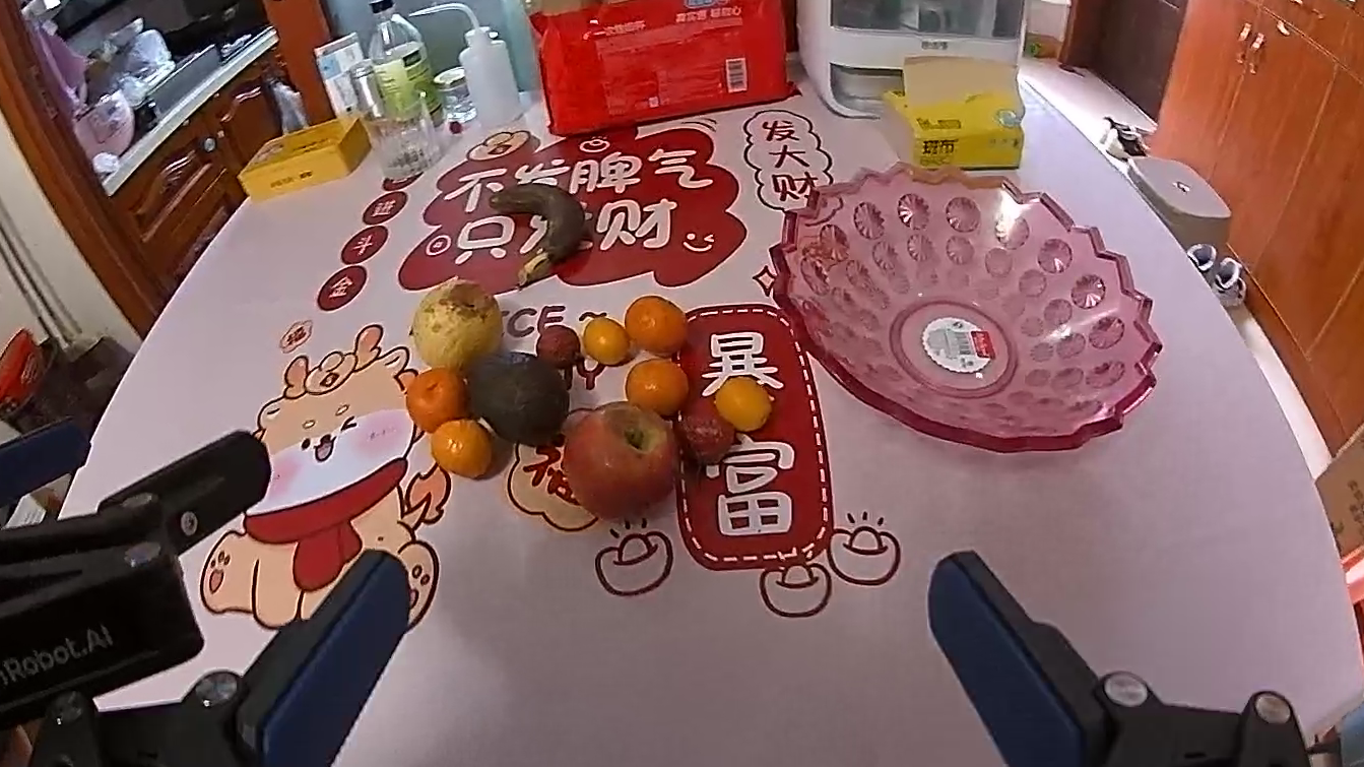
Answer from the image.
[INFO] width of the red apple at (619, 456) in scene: 6.6 centimeters
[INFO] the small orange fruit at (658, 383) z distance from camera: 39.0 centimeters
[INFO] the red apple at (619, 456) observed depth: 33.2 centimeters
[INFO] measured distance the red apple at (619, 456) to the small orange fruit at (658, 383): 7.2 centimeters
